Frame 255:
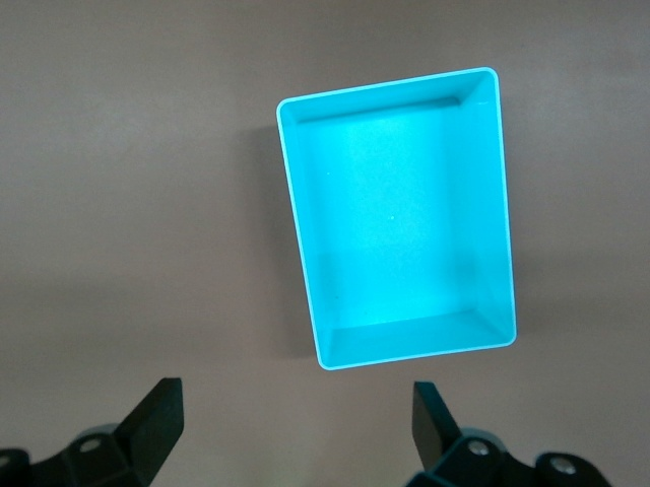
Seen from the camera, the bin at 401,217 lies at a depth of 0.545 metres.
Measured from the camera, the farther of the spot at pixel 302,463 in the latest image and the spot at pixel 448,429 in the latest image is the spot at pixel 302,463 in the latest image.
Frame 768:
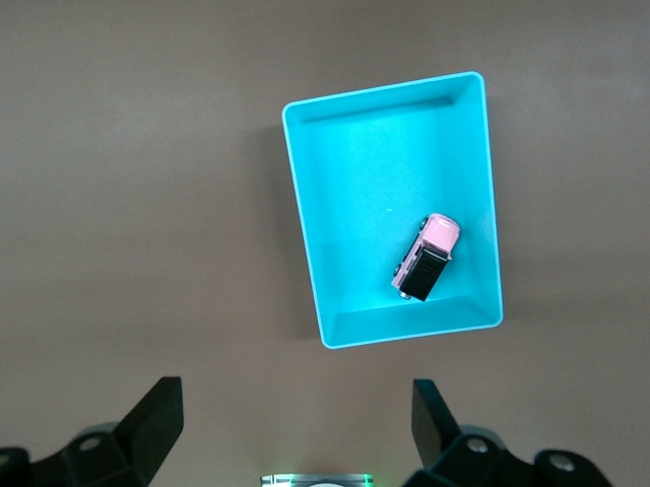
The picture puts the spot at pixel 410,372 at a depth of 0.638 metres.
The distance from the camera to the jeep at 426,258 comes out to 0.554 metres.
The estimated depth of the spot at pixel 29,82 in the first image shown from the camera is 0.517 metres.
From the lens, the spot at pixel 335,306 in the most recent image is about 0.623 metres away.
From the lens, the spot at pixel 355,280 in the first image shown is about 0.561 metres away.
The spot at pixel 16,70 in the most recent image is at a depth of 0.568 metres.
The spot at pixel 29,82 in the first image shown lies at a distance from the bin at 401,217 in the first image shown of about 0.529 metres.
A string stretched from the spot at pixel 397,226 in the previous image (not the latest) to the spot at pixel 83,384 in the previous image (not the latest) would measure 0.525 metres.
